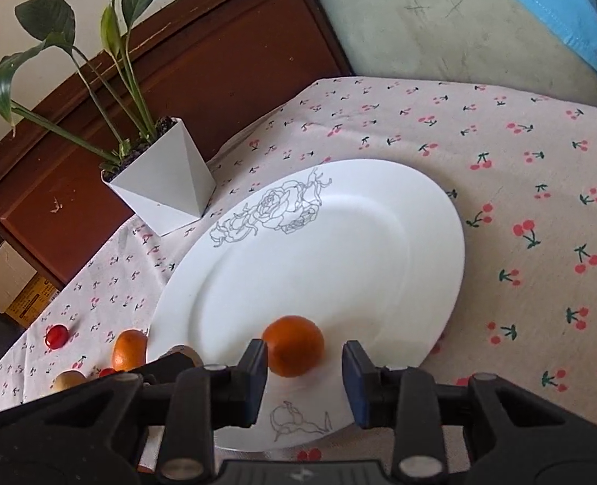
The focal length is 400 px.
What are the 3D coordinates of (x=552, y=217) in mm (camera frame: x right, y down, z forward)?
(133, -14, 183)

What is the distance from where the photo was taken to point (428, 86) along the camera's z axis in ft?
1.09

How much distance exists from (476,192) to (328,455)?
0.539ft

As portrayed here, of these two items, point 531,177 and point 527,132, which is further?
point 527,132

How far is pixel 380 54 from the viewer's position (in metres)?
0.44

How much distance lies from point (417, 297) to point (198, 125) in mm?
341

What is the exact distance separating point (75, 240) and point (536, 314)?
0.44m

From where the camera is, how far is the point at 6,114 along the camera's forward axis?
177 mm

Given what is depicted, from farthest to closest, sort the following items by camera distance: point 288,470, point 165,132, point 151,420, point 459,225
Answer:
1. point 165,132
2. point 459,225
3. point 151,420
4. point 288,470

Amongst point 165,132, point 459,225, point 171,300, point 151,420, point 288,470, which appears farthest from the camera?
point 165,132

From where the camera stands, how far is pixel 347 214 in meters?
0.26

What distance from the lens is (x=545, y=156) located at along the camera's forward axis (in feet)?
0.69

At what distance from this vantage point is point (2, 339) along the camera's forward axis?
499 mm

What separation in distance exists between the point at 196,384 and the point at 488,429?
0.06 metres

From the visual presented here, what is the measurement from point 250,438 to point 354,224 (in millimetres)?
141

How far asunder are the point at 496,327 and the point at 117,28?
13.79 inches

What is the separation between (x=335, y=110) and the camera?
1.296 feet

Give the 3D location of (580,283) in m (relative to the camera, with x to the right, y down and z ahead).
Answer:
(0.129, 0.018, 0.153)

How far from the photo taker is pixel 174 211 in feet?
1.18

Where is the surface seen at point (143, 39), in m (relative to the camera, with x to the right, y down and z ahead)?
(-0.155, -0.204, 0.350)

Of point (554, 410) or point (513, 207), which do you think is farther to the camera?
point (513, 207)

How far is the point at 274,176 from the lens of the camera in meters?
0.36

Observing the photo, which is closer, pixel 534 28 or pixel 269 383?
pixel 269 383
